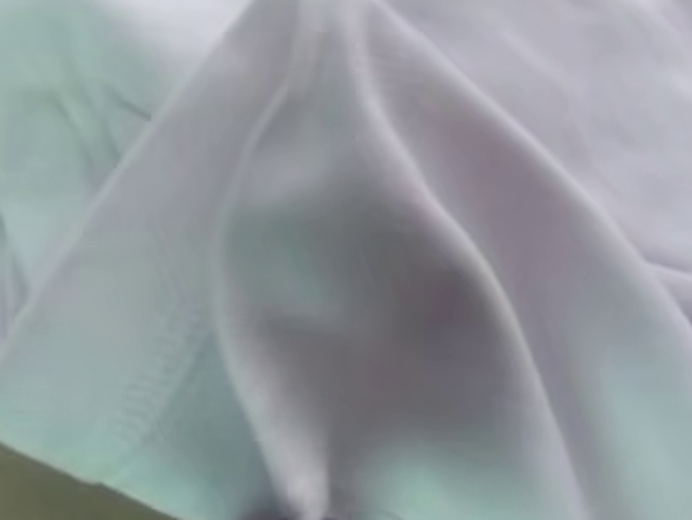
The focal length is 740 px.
what depth is the surface at (690, 124) at
Options: 192 mm | 100 mm | 52 mm
192 mm

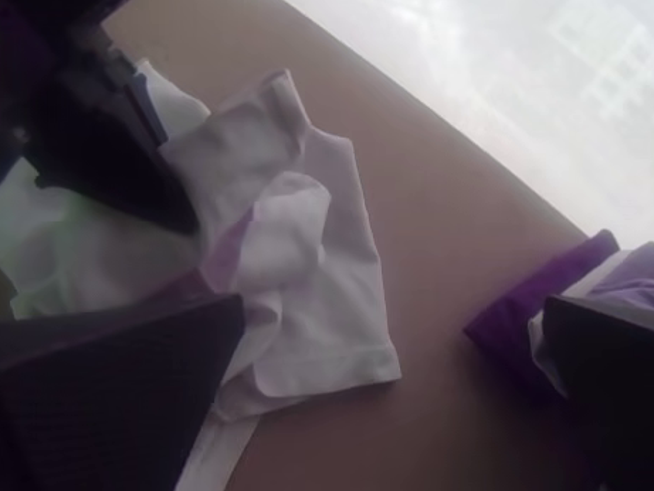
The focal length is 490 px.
what depth is the t-shirt at (332, 300) at
Options: 103 mm | 224 mm | 330 mm | 152 mm
330 mm

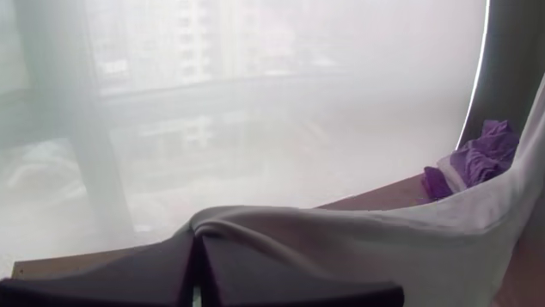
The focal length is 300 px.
what depth is the surface at (381, 181) at
Options: 517 mm | 2000 mm | 3937 mm | 1017 mm
1017 mm

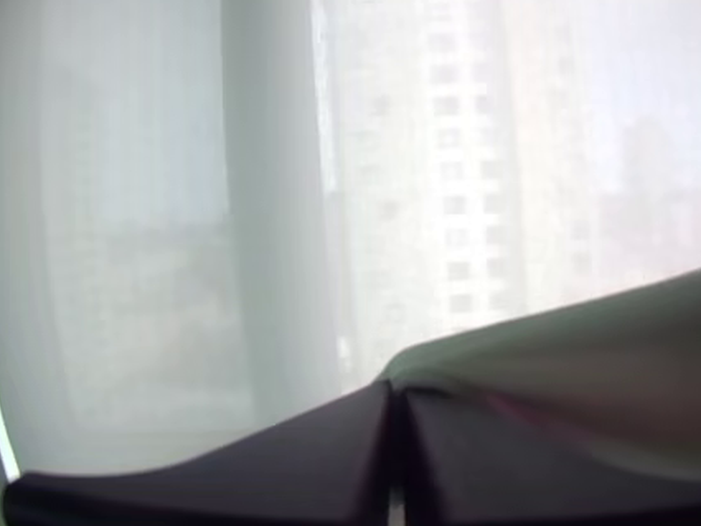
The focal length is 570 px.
what depth is the surface at (193, 287) at
Options: 6665 mm | 3299 mm | 1633 mm | 808 mm
808 mm

